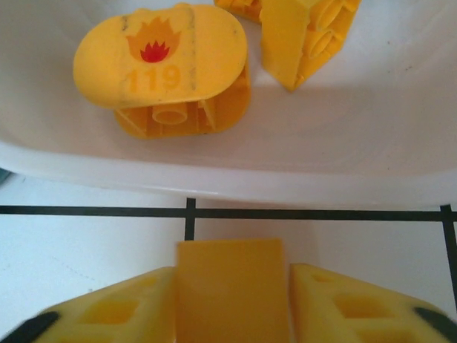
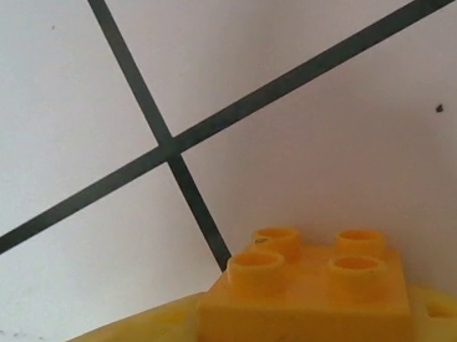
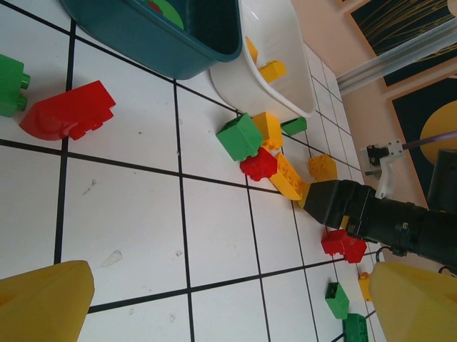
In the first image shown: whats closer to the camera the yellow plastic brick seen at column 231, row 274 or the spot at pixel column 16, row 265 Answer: yellow plastic brick seen at column 231, row 274
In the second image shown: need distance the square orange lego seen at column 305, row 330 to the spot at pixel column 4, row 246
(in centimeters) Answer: 9.3
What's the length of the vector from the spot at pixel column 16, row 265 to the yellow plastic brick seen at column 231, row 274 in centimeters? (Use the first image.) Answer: 9.9
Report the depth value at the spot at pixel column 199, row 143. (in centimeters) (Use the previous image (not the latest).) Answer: 11.0
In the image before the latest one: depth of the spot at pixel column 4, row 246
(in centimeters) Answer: 13.3
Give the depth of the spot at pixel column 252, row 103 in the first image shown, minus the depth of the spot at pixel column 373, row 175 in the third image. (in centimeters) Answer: -24.1
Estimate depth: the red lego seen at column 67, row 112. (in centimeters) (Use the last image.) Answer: 16.7
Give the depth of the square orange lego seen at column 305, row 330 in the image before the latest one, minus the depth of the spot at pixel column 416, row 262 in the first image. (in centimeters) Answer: -4.1
